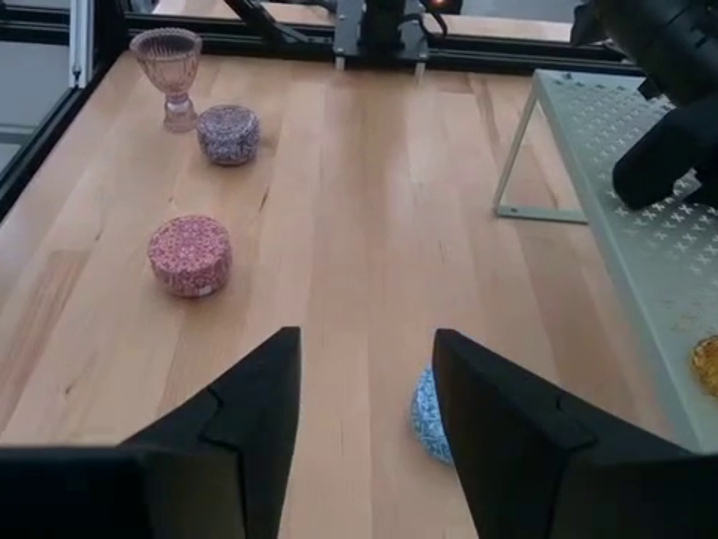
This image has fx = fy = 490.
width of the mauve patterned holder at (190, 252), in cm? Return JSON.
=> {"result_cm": 6.1}
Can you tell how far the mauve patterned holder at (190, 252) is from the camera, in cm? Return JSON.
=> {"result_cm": 36.5}
